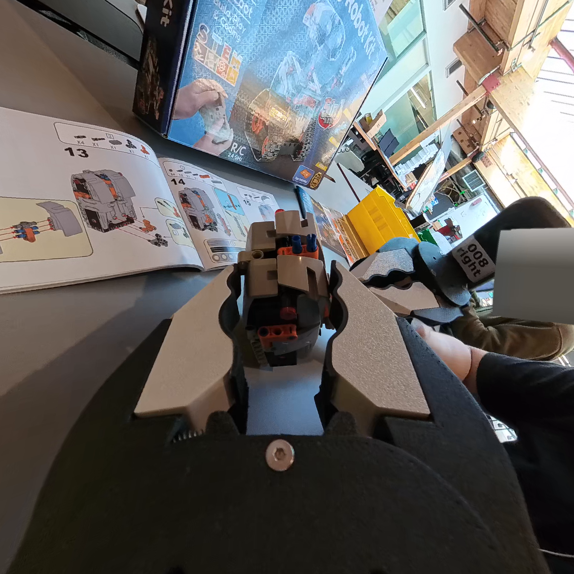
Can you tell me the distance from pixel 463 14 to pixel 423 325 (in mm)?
7506

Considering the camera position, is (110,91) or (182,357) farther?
(110,91)

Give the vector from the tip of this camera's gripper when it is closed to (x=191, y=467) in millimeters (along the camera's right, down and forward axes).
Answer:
(-19, 51, -104)

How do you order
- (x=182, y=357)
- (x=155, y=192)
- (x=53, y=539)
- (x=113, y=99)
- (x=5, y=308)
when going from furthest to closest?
(x=113, y=99) > (x=155, y=192) > (x=5, y=308) > (x=182, y=357) > (x=53, y=539)

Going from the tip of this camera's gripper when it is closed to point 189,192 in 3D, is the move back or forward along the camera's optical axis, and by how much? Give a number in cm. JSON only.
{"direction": "forward", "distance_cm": 8.1}

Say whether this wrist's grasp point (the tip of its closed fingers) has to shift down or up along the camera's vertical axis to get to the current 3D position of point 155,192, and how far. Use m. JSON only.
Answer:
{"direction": "up", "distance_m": 0.061}

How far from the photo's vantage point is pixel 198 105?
225mm

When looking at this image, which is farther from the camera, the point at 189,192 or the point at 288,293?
the point at 189,192

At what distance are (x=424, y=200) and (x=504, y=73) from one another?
19.959 feet

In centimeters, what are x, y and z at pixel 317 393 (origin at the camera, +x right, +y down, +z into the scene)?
(3.1, 10.8, 24.2)

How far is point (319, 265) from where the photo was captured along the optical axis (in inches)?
5.19

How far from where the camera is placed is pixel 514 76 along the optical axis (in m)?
4.79

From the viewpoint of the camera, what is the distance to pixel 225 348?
7.9cm

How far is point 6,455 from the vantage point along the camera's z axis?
0.10m

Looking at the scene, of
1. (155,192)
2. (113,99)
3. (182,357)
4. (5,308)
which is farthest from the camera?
(113,99)

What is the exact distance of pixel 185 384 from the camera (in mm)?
68

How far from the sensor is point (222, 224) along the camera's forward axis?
247 mm

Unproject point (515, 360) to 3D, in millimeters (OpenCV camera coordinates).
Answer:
(376, 121, 396)

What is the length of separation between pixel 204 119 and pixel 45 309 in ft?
0.70

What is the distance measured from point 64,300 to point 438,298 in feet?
0.90

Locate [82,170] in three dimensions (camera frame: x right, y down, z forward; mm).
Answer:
(-140, -80, 164)

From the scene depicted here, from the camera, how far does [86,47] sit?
235 mm

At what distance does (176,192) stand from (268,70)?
16.2 cm

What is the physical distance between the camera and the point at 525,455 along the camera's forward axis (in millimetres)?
310

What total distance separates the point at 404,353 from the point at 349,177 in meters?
1.03

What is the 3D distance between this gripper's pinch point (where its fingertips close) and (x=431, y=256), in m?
0.17

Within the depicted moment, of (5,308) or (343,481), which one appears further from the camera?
(5,308)
